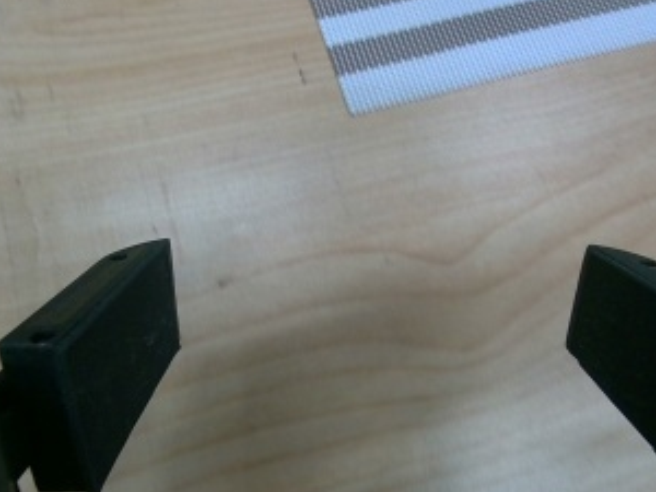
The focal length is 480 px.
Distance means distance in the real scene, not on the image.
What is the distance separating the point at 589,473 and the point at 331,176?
10.9cm

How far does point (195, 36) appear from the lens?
15.6 cm

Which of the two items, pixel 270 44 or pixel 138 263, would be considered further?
pixel 270 44

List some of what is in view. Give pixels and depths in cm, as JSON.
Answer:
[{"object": "striped placemat", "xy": [543, 22], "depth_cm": 16.0}]

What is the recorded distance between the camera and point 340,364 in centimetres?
13.1

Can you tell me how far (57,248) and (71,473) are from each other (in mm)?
89

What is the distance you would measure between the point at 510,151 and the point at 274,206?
75 mm

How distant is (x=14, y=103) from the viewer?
14.9 centimetres

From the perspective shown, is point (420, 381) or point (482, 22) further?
point (482, 22)

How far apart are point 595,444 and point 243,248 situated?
112mm

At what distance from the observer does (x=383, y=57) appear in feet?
0.511

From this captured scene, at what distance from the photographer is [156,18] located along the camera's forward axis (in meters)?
0.158

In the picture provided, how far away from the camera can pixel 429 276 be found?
13.8 centimetres

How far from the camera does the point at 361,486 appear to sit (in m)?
0.123

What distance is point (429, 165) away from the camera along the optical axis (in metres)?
0.147

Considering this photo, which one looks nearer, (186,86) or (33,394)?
(33,394)

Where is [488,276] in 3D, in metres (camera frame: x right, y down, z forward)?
(0.047, 0.009, 0.138)

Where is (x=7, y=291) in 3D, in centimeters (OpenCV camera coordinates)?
(-9.1, 1.3, 13.4)
